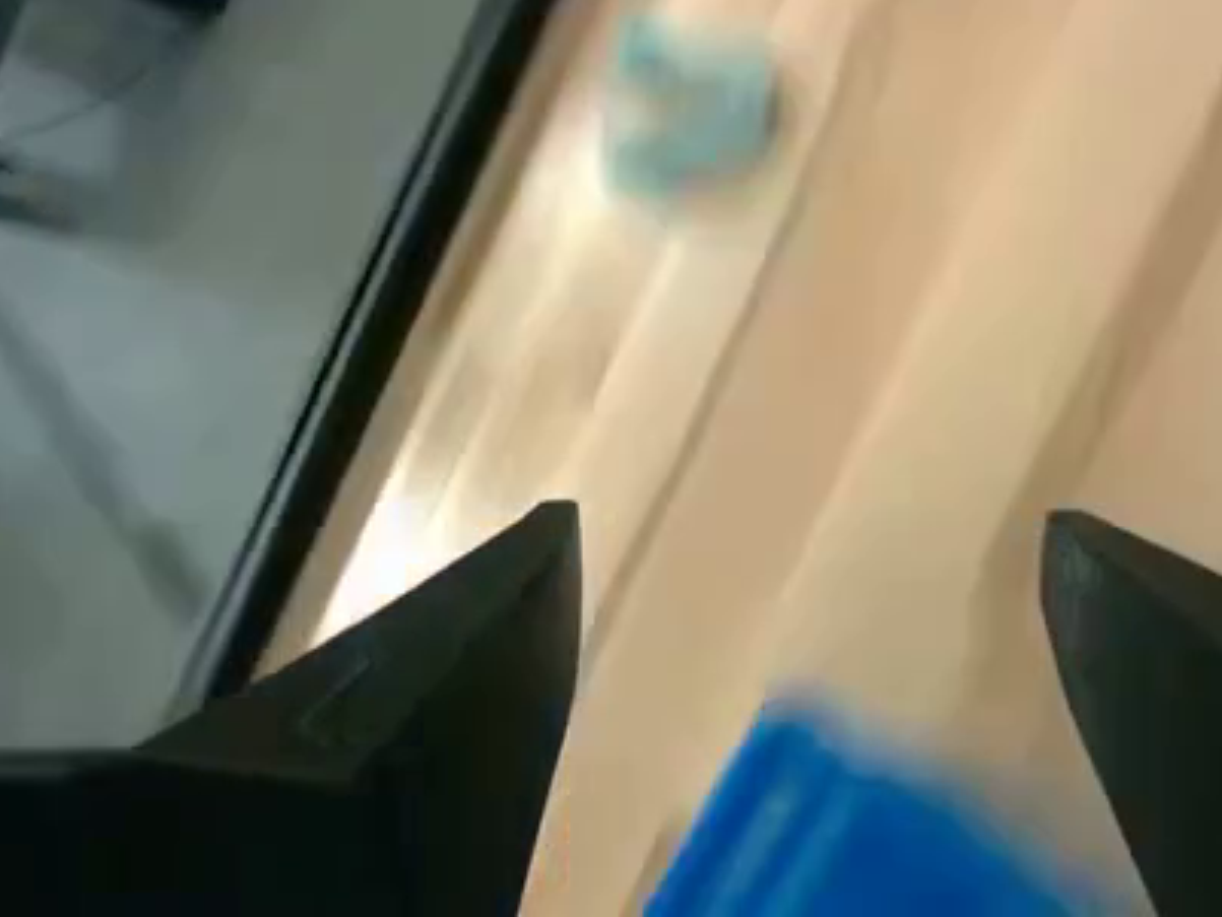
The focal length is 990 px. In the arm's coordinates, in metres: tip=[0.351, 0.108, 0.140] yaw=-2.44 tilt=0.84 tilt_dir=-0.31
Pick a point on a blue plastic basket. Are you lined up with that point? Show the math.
Blue plastic basket: at (885, 827)
Where the gripper would land if it went straight down: (1127, 645)
Error right in the image: about -0.061 m
Error up in the image: about -0.044 m
Image right, in the arm's axes = (cos(yaw), sin(yaw)) = (cos(-2.44), sin(-2.44)) = (-0.764, -0.645)
Image up, in the arm's axes = (-sin(yaw), cos(yaw)) = (0.645, -0.764)
Move = error right * image right + error up * image up = -0.061 * (-0.764, -0.645) + (-0.044) * (0.645, -0.764) = (0.018, 0.073) m
Goal = tip + move = (0.351, 0.108) + (0.018, 0.073) = (0.369, 0.181) m
Length of the move = sqrt(0.018^2 + 0.073^2) = 0.075 m
Lined up (within 0.02 m)? 0.075 >= 0.02, so no
